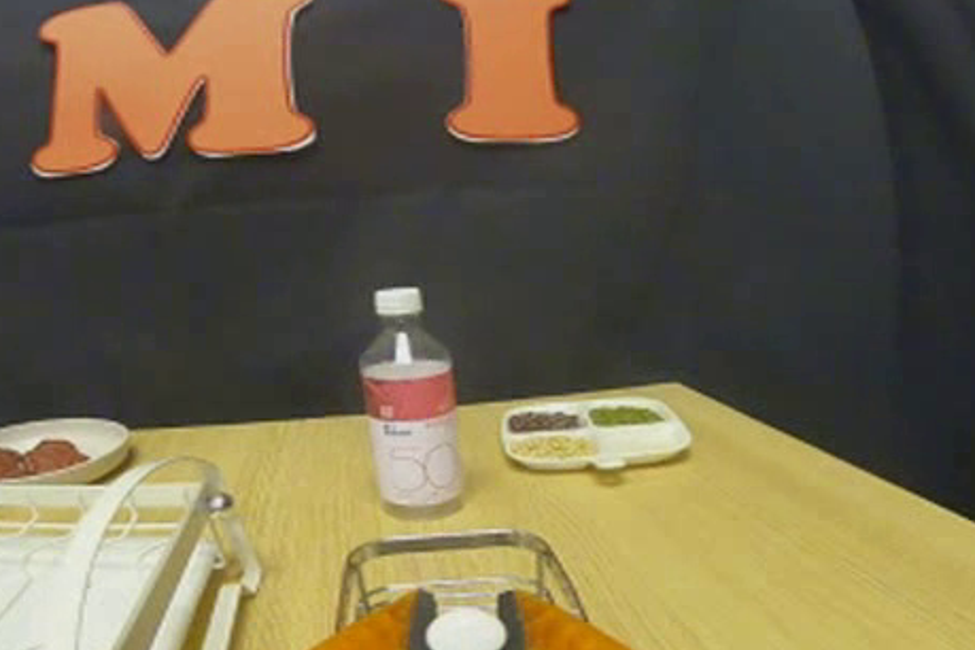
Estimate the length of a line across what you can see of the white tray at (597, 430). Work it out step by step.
Physical size ≈ 16.0 cm
Opposite edges: (500, 444), (686, 426)
Size in the image = √((686 − 500)² + (444 − 426)²) = 187 px
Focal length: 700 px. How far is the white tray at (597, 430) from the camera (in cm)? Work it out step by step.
Distance = focal length × physical size ÷ size in the image = 700 × 16.0 ÷ 187 = 59.9 cm
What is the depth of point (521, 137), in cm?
73.0
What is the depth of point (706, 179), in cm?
75.0
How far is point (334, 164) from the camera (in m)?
0.72
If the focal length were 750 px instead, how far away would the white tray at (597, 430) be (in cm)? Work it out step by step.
Distance = focal length × physical size ÷ size in the image = 750 × 16.0 ÷ 187 = 64.2 cm
